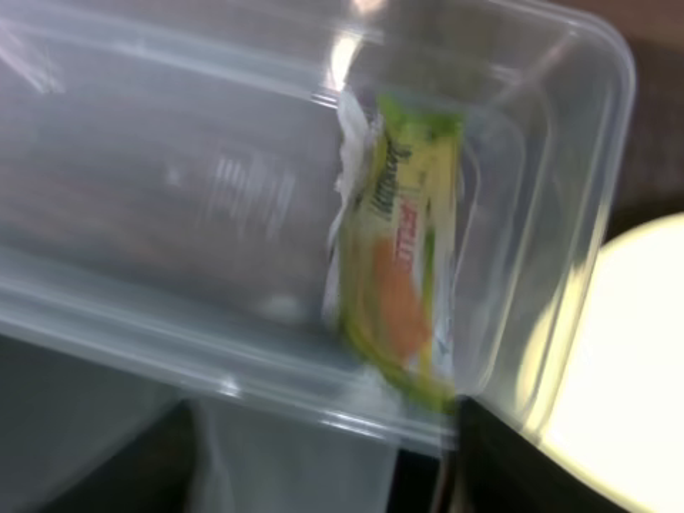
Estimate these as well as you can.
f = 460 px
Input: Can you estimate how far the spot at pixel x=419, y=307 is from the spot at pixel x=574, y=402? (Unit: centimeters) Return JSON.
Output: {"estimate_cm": 12.7}
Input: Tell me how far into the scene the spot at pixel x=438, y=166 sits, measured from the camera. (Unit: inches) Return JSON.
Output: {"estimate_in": 6.7}
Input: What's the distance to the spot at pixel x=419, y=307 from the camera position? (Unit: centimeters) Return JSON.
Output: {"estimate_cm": 15.0}
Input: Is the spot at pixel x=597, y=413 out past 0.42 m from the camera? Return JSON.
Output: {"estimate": false}
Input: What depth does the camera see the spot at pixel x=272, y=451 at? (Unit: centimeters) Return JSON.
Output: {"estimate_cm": 22.3}
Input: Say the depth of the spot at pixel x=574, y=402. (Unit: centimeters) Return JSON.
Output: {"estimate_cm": 22.6}
